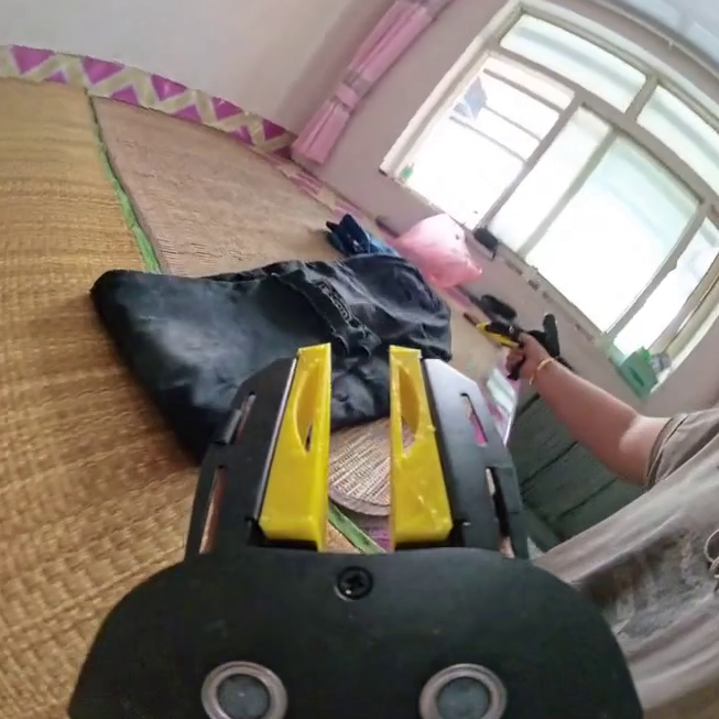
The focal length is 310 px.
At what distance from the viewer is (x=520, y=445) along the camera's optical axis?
1718mm

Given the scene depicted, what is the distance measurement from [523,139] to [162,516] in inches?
99.89

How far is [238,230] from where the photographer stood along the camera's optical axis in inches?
25.07

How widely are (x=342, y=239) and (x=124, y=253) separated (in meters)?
0.71

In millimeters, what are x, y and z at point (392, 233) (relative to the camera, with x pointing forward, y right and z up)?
(1900, 214, 811)

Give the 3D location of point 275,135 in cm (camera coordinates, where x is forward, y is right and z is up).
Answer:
(204.8, -68.2, 178.5)

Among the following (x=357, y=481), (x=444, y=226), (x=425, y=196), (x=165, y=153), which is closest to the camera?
(x=357, y=481)

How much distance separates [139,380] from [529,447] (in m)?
1.98

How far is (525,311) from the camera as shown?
179.2cm

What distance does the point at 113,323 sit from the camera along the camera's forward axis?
24.2 cm

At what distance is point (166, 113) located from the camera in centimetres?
130.9

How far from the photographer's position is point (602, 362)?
5.265ft

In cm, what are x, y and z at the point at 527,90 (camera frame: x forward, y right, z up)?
(150.1, 121.8, 191.4)

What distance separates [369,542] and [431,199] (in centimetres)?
223.9

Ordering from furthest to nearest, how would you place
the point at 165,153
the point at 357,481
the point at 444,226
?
the point at 444,226
the point at 165,153
the point at 357,481

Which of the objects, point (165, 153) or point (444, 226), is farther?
point (444, 226)

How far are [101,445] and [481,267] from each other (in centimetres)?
201.5

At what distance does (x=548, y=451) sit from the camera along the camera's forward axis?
5.358 ft

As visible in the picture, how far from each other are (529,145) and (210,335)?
7.744 ft

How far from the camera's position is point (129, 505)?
176 mm

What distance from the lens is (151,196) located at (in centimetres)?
51.5

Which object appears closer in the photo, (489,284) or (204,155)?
(204,155)

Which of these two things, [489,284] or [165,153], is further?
[489,284]
